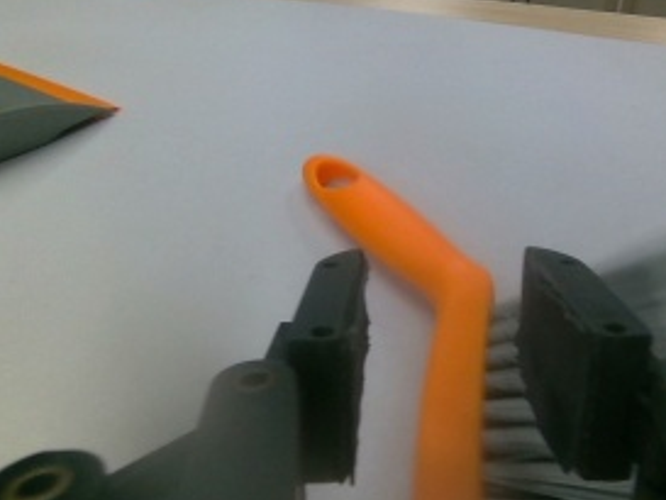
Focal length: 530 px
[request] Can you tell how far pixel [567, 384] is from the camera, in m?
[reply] 0.072 m
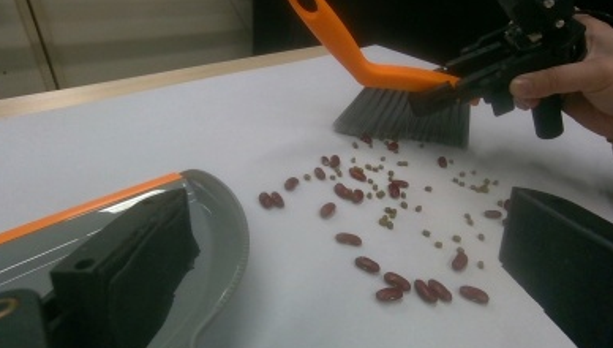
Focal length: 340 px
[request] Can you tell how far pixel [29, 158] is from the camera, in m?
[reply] 0.272 m
